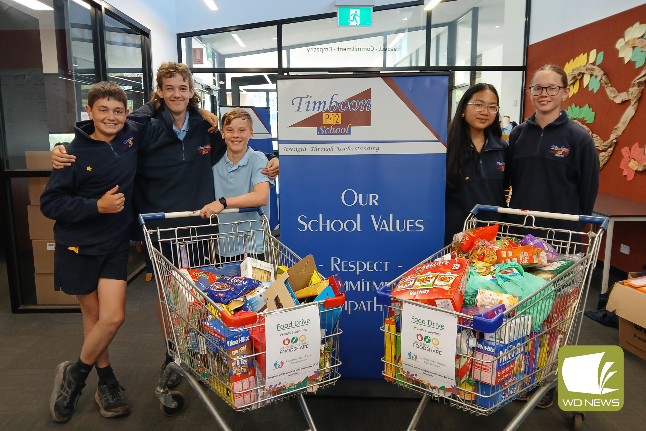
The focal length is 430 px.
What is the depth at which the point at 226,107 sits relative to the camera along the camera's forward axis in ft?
20.3

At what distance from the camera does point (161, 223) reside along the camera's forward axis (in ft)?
7.52

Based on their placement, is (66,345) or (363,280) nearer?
(363,280)

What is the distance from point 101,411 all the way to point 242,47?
647 centimetres

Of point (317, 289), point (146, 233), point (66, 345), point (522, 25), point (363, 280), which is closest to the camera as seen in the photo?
point (317, 289)

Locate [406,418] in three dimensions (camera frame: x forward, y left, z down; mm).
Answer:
(2180, -423, 1028)

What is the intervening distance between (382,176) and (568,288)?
92 centimetres

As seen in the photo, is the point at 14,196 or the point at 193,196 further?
the point at 14,196

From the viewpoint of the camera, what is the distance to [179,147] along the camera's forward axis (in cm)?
229

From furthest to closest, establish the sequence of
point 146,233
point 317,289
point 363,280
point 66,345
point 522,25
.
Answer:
point 522,25, point 66,345, point 363,280, point 146,233, point 317,289

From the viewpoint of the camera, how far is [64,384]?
2.23m

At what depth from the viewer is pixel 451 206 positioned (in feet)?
7.67

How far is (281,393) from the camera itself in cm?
144

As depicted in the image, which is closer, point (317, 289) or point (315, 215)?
point (317, 289)

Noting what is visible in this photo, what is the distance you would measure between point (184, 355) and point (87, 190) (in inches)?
36.9

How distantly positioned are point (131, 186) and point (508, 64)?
23.0ft

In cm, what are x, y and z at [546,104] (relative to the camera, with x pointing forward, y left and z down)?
(239, -124, -62)

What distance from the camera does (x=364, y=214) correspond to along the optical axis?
2145mm

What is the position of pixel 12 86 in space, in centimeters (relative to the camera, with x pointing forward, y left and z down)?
(349, 251, -105)

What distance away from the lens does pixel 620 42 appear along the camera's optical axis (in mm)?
4500

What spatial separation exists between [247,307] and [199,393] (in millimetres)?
396

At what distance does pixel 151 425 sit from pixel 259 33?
6671mm

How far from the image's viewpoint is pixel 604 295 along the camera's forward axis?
12.3 feet
